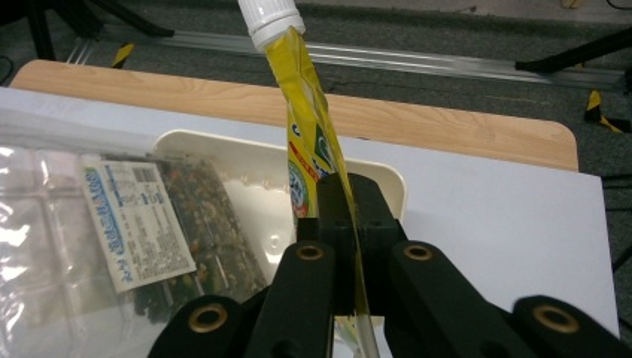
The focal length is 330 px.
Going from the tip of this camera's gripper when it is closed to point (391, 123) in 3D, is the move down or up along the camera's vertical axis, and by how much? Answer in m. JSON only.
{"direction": "up", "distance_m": 0.078}

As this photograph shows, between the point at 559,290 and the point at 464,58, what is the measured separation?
3.386 ft

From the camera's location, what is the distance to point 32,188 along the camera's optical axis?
18.9 centimetres

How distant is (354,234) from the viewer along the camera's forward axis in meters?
0.080

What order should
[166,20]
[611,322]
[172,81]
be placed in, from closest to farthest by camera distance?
[611,322], [172,81], [166,20]

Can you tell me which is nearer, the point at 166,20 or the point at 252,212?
the point at 252,212

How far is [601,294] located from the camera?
0.303 m

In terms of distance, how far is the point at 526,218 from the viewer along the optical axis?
33.4 centimetres

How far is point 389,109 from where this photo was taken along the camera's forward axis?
0.421m

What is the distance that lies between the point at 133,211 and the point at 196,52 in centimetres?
126.4

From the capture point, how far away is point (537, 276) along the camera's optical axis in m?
0.313

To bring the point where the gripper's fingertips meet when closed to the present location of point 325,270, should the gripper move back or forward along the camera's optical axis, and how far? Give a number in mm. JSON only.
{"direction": "back", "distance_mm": 47}

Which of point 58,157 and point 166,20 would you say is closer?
point 58,157

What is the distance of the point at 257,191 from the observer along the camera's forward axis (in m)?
0.368

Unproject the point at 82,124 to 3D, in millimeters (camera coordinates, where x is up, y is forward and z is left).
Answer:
(74, 436, 316)

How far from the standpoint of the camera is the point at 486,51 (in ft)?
3.797

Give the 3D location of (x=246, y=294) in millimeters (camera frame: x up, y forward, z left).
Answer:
(-98, 272, 58)

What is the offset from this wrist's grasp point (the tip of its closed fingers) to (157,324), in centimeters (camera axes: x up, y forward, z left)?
(-8.6, 9.2, 10.9)

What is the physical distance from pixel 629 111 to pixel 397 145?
110.4cm

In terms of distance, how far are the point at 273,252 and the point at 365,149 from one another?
0.157 meters

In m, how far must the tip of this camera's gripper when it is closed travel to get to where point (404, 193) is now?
0.162

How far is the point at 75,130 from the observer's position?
433 mm

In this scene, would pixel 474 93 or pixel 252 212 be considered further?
pixel 474 93

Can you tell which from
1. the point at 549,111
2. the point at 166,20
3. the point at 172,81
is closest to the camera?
the point at 172,81

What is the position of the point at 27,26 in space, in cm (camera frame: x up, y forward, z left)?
(69.6, 147.1, 131.3)

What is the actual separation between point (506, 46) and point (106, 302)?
137.4cm

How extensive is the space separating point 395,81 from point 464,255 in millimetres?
944
